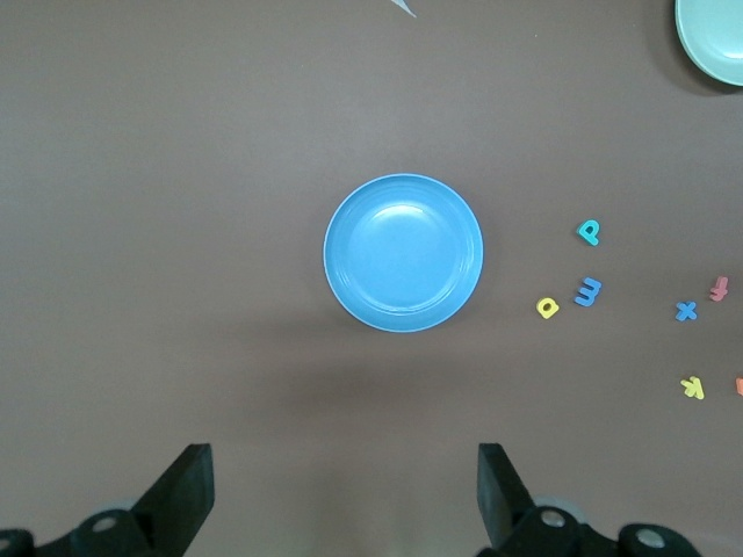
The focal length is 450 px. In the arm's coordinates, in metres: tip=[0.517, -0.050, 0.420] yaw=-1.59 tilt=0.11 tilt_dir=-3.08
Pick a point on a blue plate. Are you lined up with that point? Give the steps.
Blue plate: at (403, 238)
Where the gripper would land: (363, 269)
Error right in the picture ~ 0.050 m
Error up in the picture ~ 0.038 m
Picture right, in the arm's axes = (cos(yaw), sin(yaw)) = (cos(-1.59), sin(-1.59)) = (-0.019, -1.000)
Picture up, in the arm's axes = (-sin(yaw), cos(yaw)) = (1.000, -0.019)
Move = error right * picture right + error up * picture up = 0.050 * (-0.019, -1.000) + 0.038 * (1.000, -0.019) = (0.037, -0.051) m
Target = tip + move = (0.517, -0.050) + (0.037, -0.051) = (0.554, -0.101) m
Length of the move = sqrt(0.037**2 + (-0.051)**2) = 0.063 m
Lined up (within 0.02 m)? 0.063 >= 0.02, so no
